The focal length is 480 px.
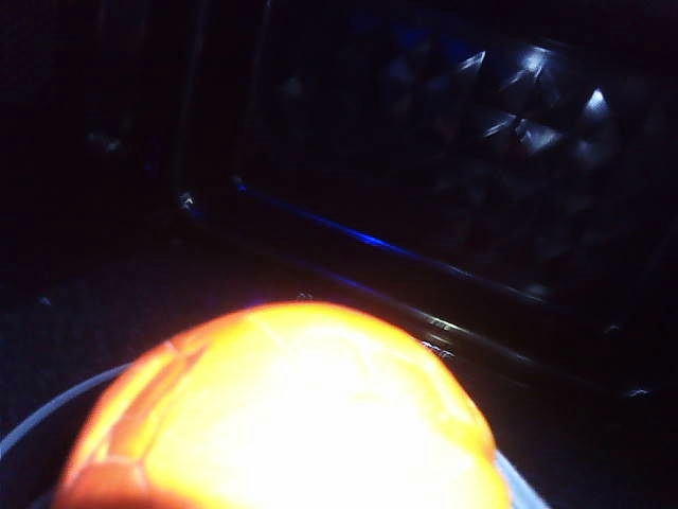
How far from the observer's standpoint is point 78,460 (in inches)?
2.89

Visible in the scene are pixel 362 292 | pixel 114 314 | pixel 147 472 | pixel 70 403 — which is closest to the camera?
pixel 147 472

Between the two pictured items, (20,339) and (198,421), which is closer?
(198,421)

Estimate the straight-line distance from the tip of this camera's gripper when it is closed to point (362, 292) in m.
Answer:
0.154

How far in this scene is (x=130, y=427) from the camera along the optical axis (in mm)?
74

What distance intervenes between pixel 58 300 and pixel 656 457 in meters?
0.262

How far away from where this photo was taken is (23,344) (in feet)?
0.557

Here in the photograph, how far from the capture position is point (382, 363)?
0.085 metres

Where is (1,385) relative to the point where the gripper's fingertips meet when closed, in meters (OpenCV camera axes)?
(-0.099, 0.004, 0.056)

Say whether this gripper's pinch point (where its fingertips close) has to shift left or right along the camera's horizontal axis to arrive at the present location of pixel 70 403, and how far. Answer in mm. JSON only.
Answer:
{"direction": "left", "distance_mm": 78}

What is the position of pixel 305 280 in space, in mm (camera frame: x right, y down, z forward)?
(-21, 14, 252)

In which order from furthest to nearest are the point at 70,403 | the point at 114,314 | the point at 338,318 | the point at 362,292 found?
the point at 362,292
the point at 114,314
the point at 70,403
the point at 338,318

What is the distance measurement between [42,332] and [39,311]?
0.52 inches

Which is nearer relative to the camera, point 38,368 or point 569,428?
point 38,368

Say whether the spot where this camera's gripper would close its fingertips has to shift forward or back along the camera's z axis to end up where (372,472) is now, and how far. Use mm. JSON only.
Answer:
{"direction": "back", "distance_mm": 23}

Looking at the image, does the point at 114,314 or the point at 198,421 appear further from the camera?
the point at 114,314

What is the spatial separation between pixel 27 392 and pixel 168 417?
11.0 centimetres

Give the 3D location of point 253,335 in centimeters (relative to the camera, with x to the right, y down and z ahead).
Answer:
(-1.6, 1.4, 8.4)

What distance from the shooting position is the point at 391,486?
0.072 meters

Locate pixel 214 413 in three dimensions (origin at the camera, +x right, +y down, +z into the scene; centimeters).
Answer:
(-2.0, 2.4, 7.3)

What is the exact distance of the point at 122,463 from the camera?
0.229 ft

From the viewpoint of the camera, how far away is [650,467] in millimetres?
205

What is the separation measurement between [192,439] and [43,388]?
0.371 ft

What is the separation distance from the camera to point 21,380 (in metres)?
0.156

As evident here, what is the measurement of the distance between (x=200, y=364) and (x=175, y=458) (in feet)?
0.049

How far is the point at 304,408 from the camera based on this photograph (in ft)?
0.245

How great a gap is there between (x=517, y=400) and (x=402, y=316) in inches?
2.56
